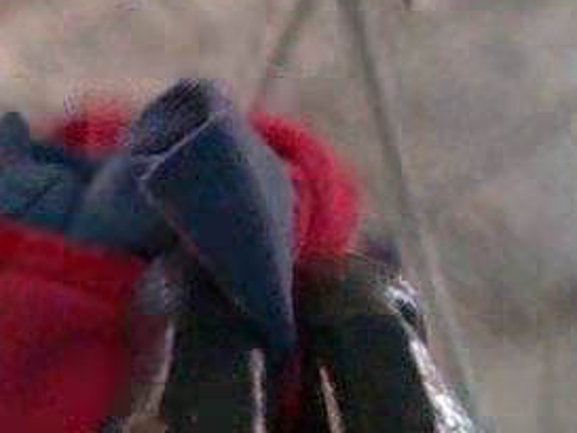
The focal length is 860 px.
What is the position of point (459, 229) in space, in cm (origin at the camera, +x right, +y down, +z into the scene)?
(19.0, 1.5, 97.7)

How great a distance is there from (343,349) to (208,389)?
12mm

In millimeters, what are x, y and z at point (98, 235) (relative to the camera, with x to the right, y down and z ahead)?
(-23, 2, 101)

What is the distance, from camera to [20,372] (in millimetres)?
96

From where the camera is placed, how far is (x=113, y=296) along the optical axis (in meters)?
0.099

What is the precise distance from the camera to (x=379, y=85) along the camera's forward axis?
0.745m

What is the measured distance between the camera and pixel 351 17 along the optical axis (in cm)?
70.7

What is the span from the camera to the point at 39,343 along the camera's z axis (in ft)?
0.320

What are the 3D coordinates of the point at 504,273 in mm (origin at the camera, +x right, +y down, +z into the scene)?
(229, 62, 934)

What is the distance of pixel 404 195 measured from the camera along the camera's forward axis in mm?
788

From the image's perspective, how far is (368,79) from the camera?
741 mm

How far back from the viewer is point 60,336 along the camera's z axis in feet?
0.321

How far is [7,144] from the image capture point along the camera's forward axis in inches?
4.89
